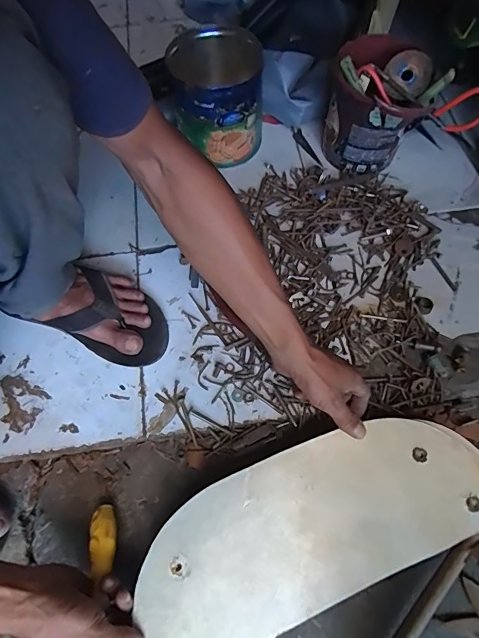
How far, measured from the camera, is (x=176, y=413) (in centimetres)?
54.4

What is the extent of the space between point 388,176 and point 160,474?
0.597 meters

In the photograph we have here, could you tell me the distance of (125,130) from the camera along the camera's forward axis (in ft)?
1.082

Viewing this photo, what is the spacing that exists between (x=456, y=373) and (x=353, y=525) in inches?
10.03

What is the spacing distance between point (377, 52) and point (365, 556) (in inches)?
26.79

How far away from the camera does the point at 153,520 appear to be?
500 mm

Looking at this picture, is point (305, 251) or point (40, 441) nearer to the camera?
point (40, 441)

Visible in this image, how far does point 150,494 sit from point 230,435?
12.5 centimetres

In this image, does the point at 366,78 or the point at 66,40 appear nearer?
the point at 66,40

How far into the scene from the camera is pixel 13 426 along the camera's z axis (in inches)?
21.31

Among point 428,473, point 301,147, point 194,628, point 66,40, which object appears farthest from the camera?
point 301,147

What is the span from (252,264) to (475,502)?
366mm

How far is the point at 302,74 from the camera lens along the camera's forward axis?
29.50 inches

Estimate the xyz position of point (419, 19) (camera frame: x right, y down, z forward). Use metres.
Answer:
(0.296, -0.492, 0.666)

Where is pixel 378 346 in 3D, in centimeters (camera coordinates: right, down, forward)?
(19.7, 3.9, 57.2)

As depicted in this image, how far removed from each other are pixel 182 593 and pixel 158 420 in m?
0.198

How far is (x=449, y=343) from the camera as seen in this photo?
577mm

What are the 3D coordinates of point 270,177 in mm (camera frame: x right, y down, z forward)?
(52, -243, 693)

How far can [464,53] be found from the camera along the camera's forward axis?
638 mm

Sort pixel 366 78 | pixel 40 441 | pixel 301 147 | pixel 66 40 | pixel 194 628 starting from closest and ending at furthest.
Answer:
pixel 66 40
pixel 194 628
pixel 40 441
pixel 366 78
pixel 301 147

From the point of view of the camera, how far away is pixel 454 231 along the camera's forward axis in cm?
65.0

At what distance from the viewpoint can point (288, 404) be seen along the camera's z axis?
1.782ft

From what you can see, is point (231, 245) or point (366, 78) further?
point (366, 78)
